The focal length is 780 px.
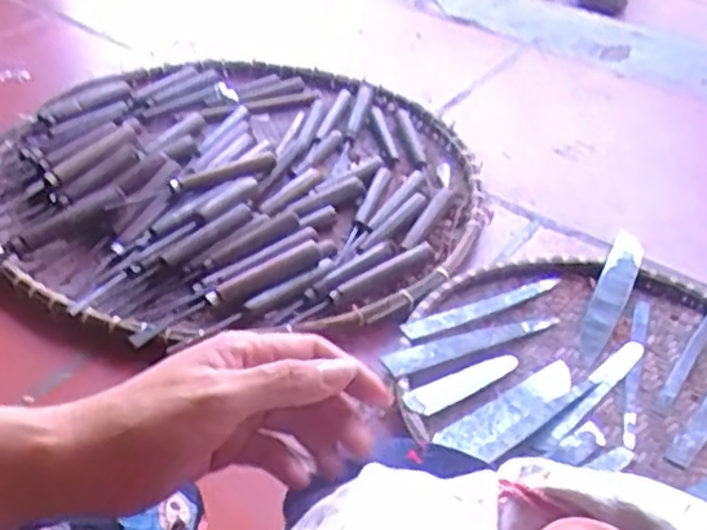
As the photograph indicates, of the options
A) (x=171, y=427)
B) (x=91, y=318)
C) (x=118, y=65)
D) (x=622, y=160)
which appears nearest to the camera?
(x=171, y=427)

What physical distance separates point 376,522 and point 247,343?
0.101m

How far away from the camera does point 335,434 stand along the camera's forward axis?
0.364 metres

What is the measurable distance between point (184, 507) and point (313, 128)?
1.973ft

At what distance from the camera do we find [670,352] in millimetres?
697

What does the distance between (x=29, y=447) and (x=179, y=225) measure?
0.458 meters

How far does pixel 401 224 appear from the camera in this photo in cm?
81.8

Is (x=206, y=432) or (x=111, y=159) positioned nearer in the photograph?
(x=206, y=432)

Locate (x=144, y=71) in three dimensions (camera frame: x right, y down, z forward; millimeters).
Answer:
(-268, -247, 1011)

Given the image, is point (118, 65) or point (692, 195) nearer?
point (692, 195)

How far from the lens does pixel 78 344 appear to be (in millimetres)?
660

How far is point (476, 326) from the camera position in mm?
697

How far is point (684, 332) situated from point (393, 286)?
0.270 meters

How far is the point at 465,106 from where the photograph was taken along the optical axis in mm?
1017

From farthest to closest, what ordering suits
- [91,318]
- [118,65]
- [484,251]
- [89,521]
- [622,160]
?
[118,65]
[622,160]
[484,251]
[91,318]
[89,521]

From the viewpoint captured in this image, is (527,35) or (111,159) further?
(527,35)

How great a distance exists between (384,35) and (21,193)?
1.903 ft

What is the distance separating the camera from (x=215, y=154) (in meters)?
0.879

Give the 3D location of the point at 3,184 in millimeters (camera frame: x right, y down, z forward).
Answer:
(-365, -84, 828)

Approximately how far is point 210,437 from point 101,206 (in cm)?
50.2

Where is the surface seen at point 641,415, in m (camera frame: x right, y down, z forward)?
(0.238, 0.124, 0.641)

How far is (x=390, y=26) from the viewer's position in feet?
3.810

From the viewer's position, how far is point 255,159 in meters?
0.845
